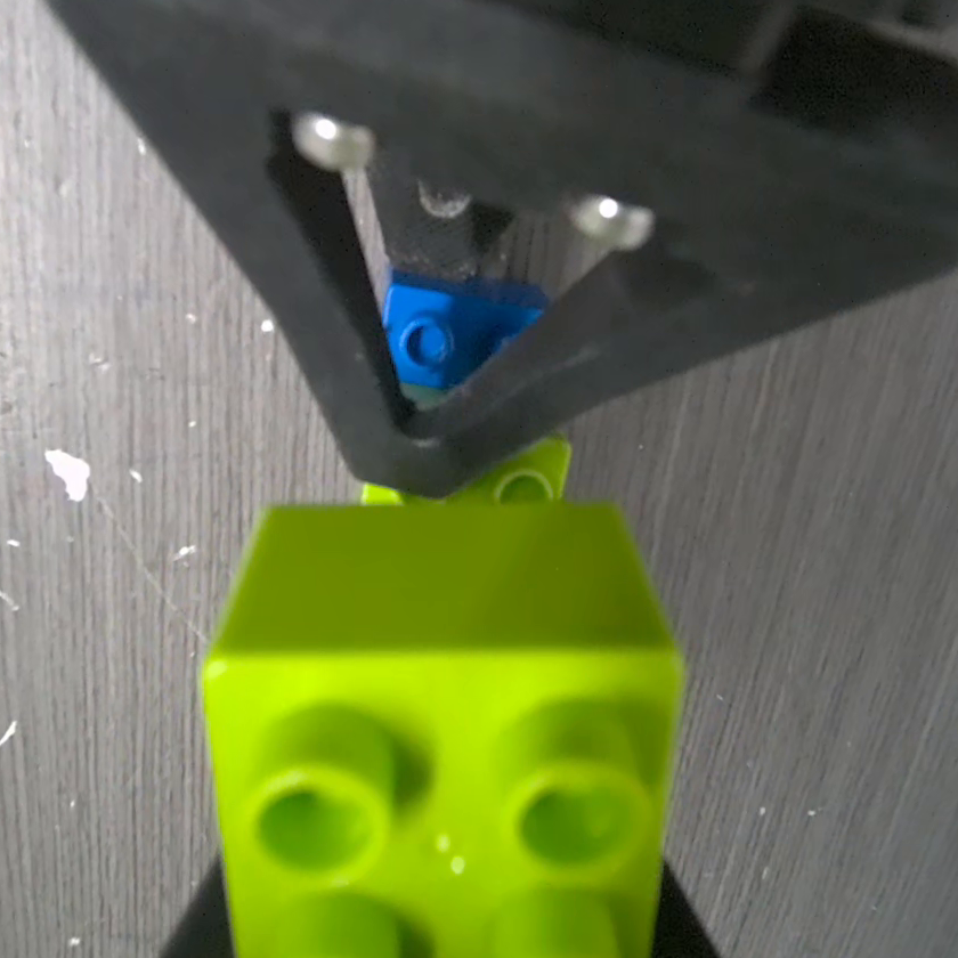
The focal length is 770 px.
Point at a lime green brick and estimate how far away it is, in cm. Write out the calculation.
Pixel: (444, 671)
Edge pixels: (214, 773), (670, 773)
Apparent size = 670 − 214 = 456 px
Actual size ≈ 3.5 cm
Distance from the camera = focal length × actual size / apparent size = 770 × 3.5 / 456 = 5.9 cm
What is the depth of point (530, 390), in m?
0.082
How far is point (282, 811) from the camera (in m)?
0.058
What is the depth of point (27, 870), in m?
0.185
